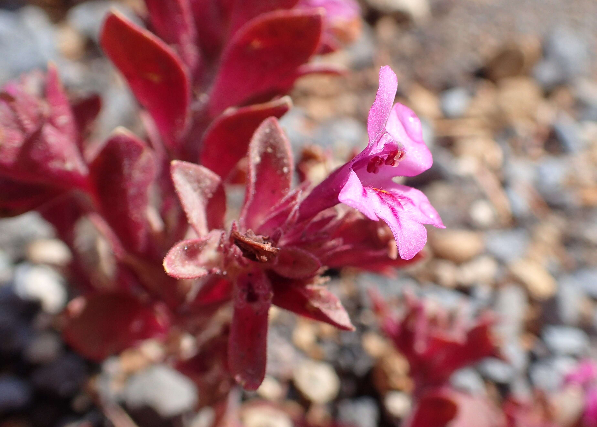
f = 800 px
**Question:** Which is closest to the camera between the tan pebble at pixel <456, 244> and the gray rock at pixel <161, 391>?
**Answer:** the gray rock

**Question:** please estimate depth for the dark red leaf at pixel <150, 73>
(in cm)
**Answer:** 5.6 cm

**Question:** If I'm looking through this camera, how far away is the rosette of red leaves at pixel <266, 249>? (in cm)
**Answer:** 4.6 cm

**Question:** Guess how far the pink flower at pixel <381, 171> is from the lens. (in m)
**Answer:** 0.049 m

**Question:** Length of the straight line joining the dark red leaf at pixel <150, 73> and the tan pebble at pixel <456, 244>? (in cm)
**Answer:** 5.0 cm

